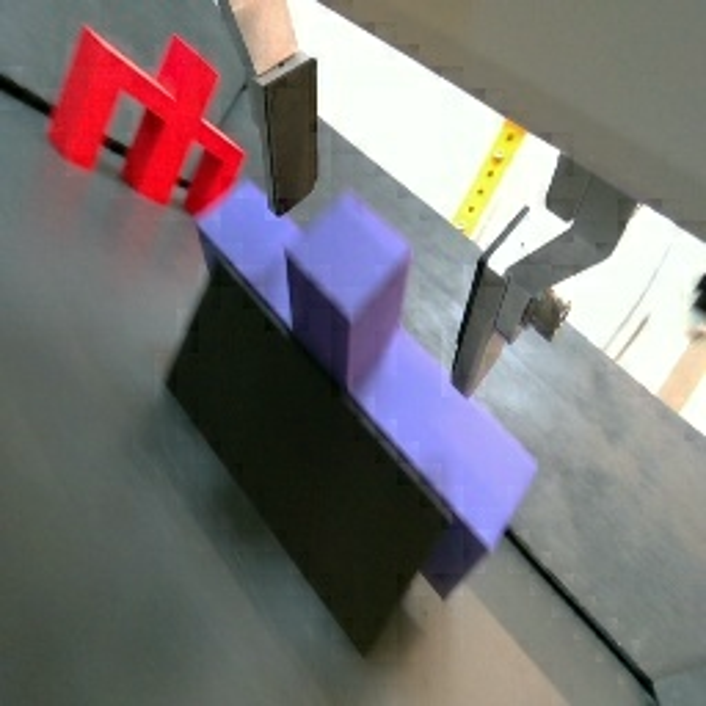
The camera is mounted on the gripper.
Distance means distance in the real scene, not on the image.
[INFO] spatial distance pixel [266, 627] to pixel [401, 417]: 0.068 meters
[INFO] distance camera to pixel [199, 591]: 0.124 meters
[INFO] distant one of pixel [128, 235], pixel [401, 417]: Pixel [128, 235]
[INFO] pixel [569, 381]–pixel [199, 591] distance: 0.387 meters
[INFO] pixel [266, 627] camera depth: 0.131 meters
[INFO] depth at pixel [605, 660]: 0.293 meters
